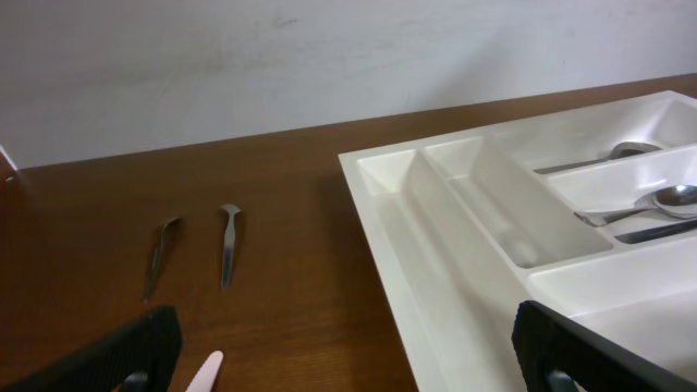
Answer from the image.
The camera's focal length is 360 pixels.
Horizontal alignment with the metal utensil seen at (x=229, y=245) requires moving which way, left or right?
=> left
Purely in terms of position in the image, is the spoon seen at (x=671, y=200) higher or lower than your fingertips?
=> higher
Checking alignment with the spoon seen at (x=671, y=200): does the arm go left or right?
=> right
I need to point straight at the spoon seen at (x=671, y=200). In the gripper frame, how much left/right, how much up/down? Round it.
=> 32 cm right, then 9 cm down
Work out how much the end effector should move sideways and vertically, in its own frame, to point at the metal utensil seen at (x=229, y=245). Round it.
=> 13 cm left, then 14 cm down
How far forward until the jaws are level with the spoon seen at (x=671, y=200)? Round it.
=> 24 cm
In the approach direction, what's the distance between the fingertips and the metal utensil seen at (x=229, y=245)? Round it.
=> 24 cm
